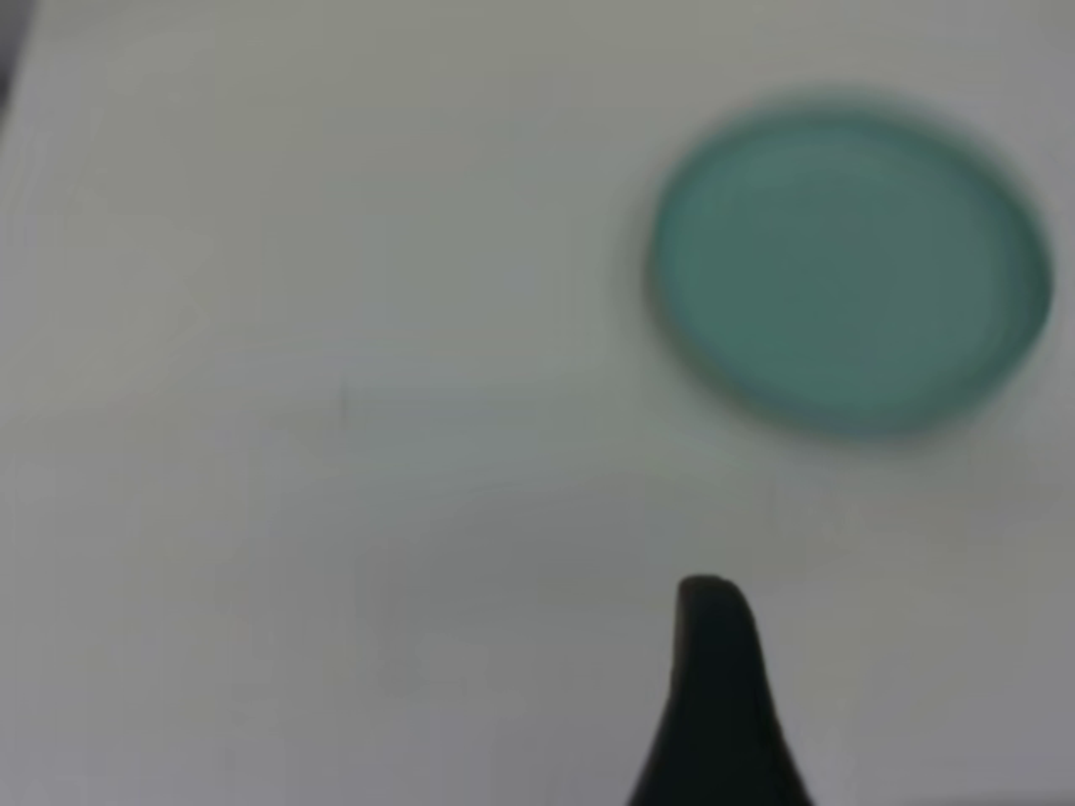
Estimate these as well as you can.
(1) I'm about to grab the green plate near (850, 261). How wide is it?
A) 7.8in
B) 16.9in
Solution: A
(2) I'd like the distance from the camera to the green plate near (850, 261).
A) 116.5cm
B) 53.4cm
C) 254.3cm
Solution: B
